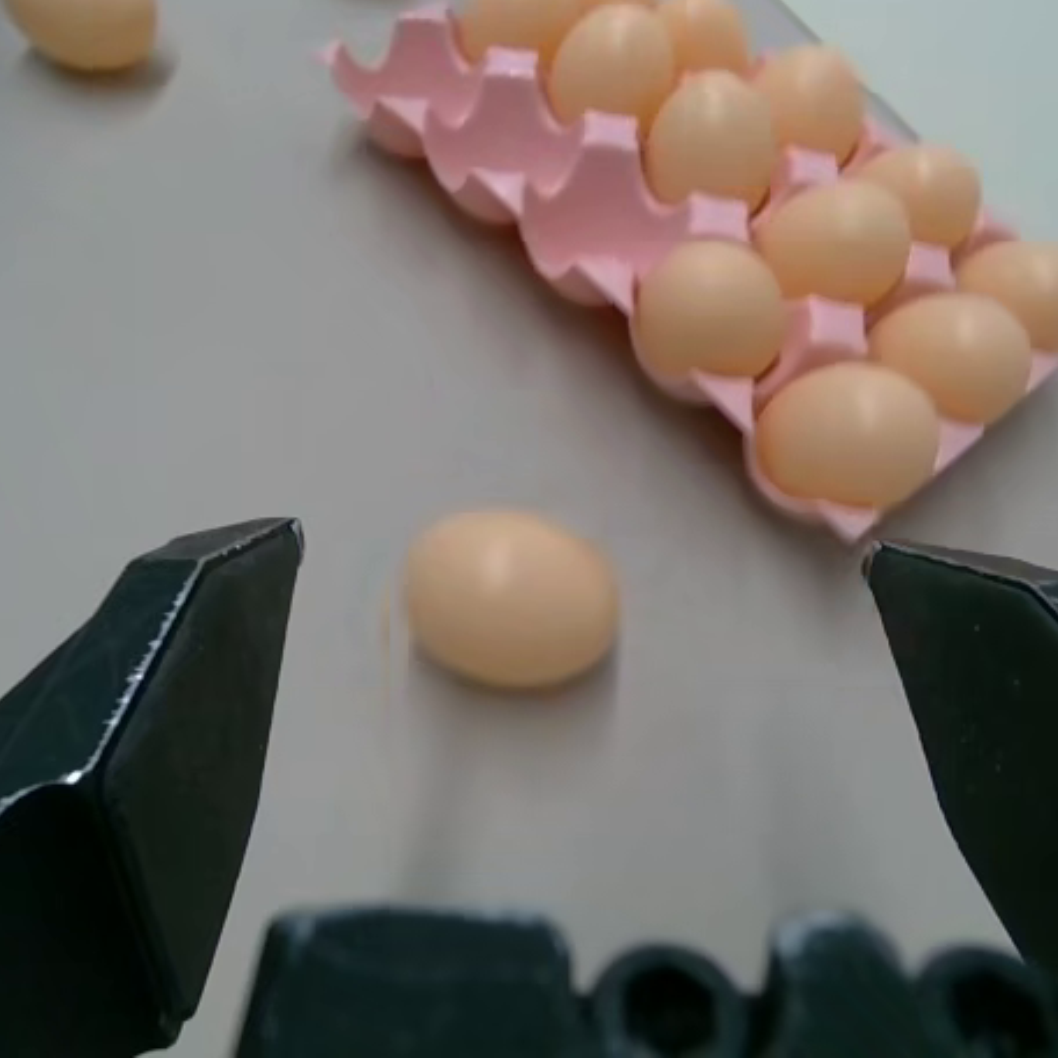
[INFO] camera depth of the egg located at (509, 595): 7.5 in
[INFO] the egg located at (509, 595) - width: 1.8 in
